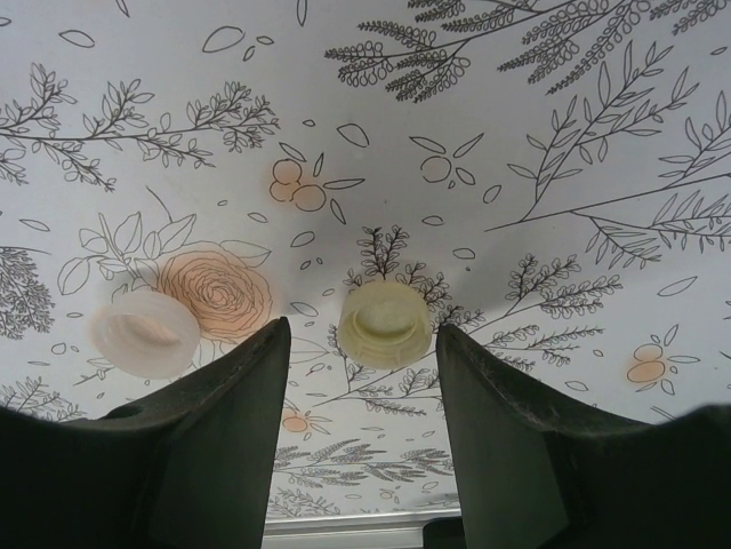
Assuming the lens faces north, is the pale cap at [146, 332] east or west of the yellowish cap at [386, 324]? west
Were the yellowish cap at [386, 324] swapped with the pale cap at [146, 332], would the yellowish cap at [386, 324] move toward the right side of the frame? no
